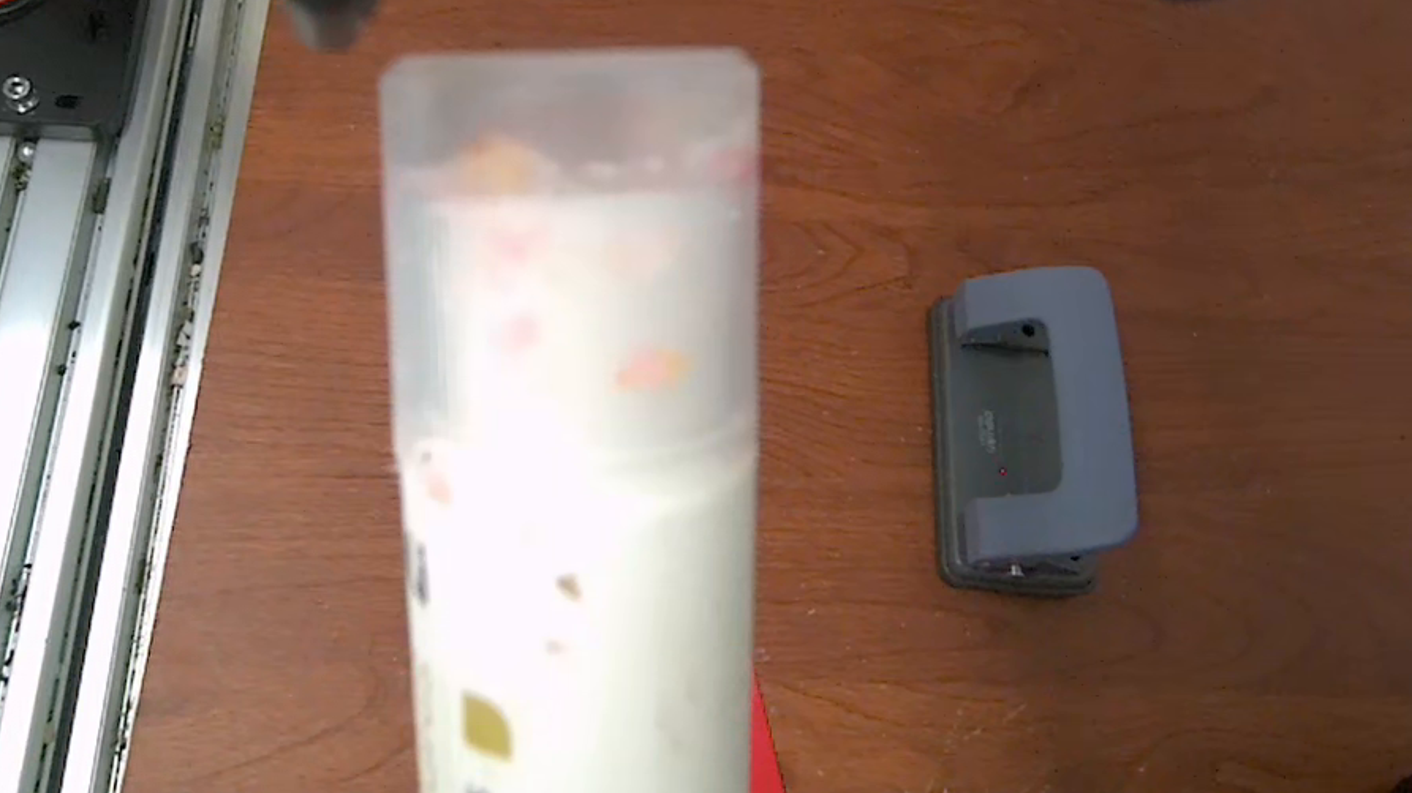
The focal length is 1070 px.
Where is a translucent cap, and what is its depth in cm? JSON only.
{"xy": [563, 165], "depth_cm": 5.9}
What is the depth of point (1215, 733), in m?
0.36
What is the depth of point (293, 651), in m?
0.34
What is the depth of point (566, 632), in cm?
6.2
